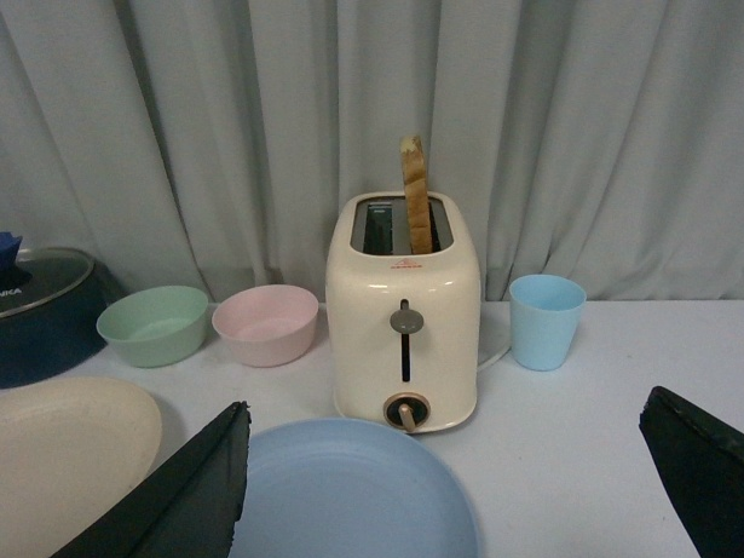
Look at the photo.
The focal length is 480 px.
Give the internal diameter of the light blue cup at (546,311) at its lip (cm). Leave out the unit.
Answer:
7
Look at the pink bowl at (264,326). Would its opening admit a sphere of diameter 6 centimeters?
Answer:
yes
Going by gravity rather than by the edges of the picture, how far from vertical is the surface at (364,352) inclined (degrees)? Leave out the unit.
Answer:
3
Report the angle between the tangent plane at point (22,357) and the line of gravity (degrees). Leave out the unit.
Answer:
7
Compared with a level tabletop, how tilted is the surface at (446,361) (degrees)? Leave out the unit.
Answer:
88
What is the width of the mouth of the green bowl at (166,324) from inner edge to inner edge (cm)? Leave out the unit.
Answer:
10
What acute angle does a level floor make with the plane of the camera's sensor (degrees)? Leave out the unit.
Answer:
61
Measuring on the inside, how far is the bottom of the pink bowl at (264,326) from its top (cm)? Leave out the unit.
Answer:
4
